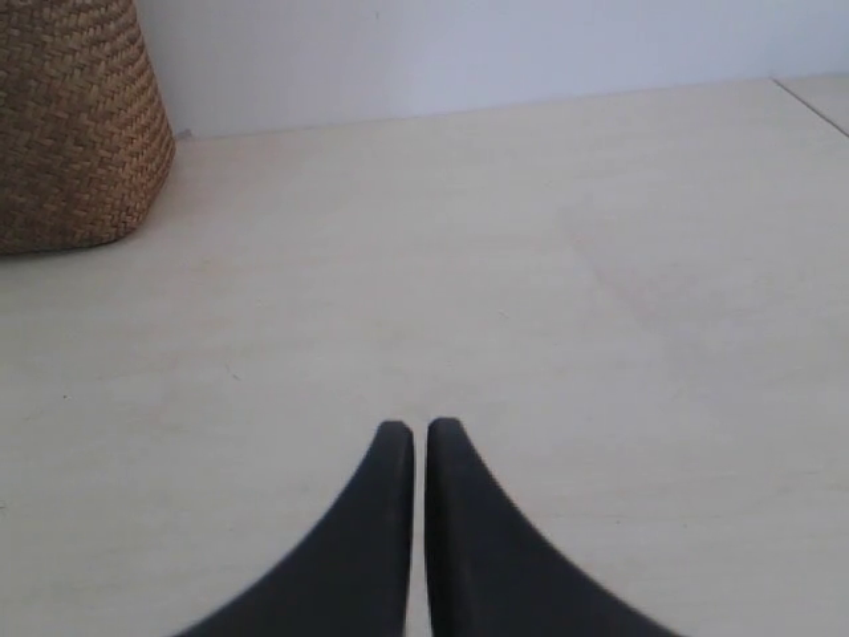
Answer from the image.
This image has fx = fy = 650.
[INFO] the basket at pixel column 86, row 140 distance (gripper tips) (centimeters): 44.3
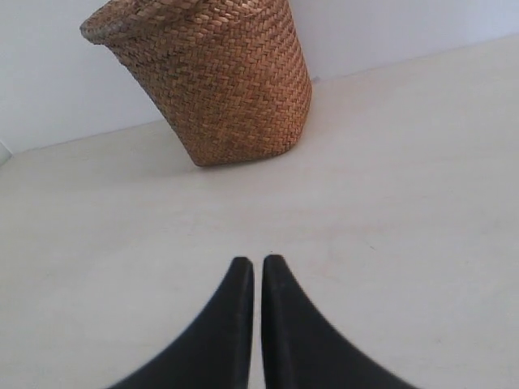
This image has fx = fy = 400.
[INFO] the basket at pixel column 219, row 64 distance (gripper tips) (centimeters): 35.5
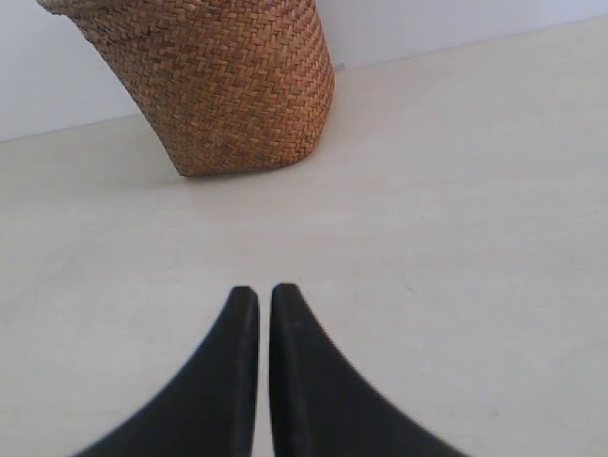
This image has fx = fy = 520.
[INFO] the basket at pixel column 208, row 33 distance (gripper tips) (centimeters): 35.2
